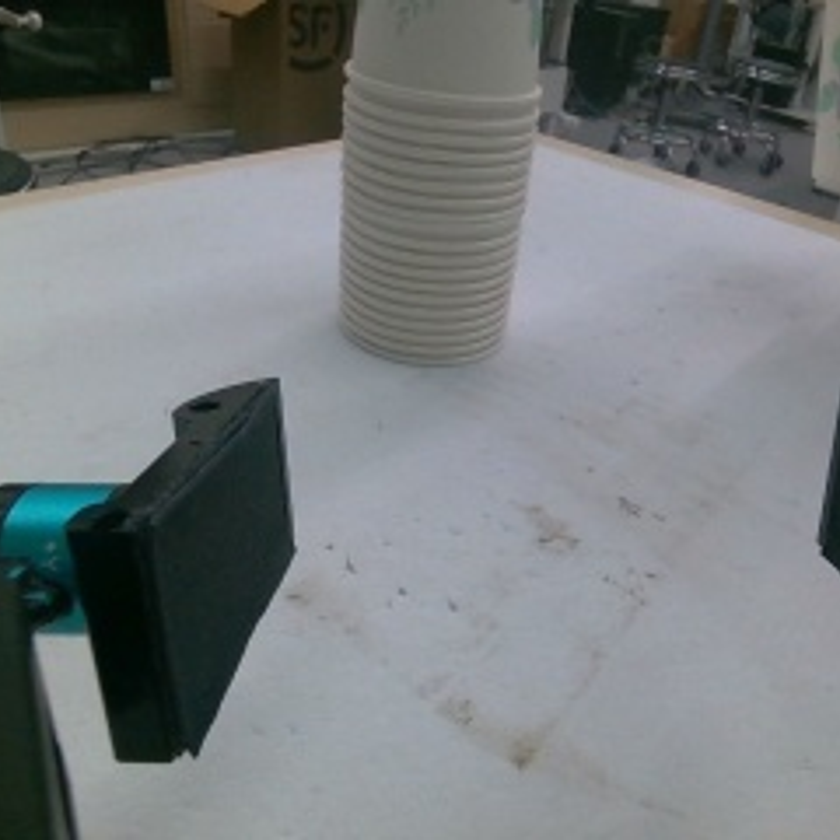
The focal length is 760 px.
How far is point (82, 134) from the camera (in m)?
2.40
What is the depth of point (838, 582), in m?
0.23
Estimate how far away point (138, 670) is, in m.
0.07
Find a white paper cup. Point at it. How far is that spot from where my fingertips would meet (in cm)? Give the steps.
Where the fingertips would meet: pixel (555, 469), depth ~ 11.4 cm
White paper cup: pixel (435, 43), depth ~ 24.2 cm
Forward = object depth - fingertip depth = 24.2 - 11.4 = 12.8 cm
Right of the fingertips ~ -2.7 cm
Down from the fingertips ~ -12.8 cm
Total distance = sqrt(forward**2 + right**2 + down**2) = sqrt(12.8**2 + (-2.7)**2 + (-12.8)**2) = 18.3 cm
